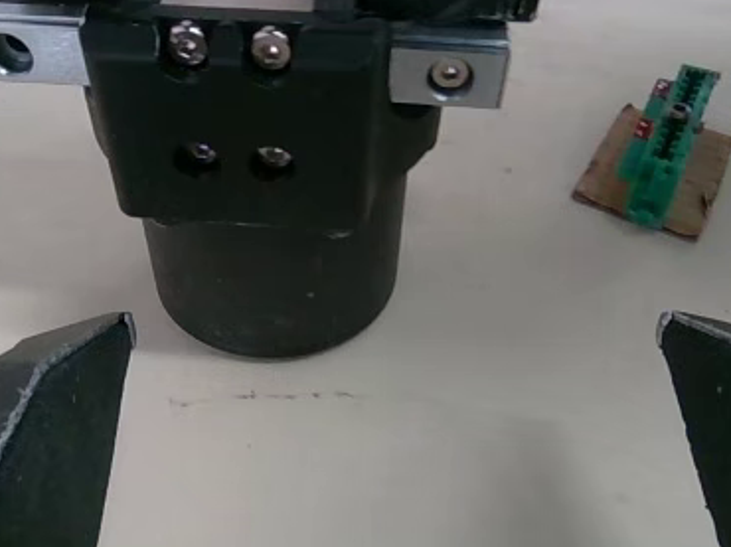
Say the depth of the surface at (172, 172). 3.8 in
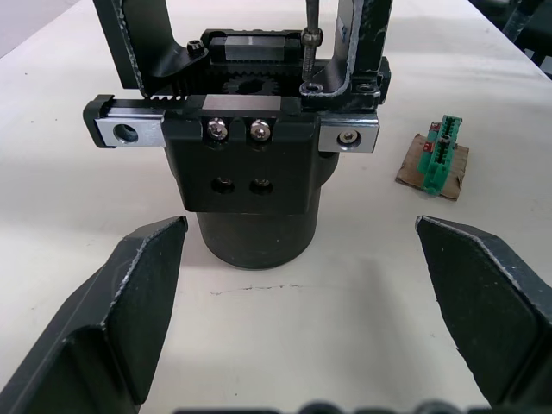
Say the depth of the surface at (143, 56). 3.3 in
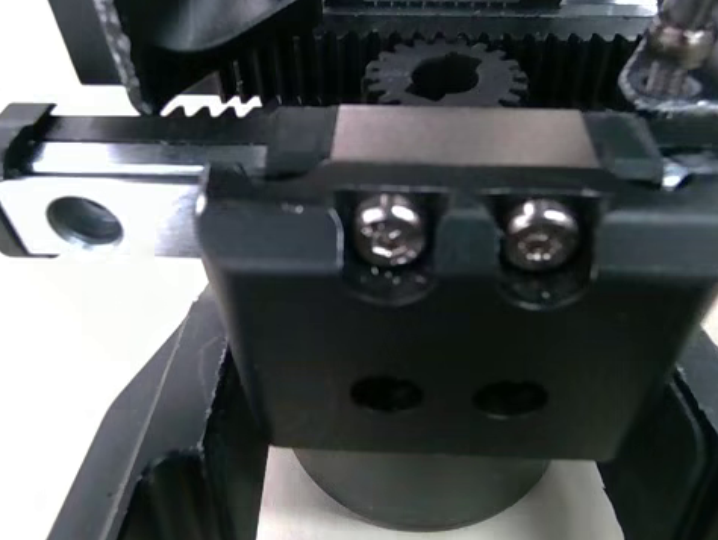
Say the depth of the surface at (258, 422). 2.4 in
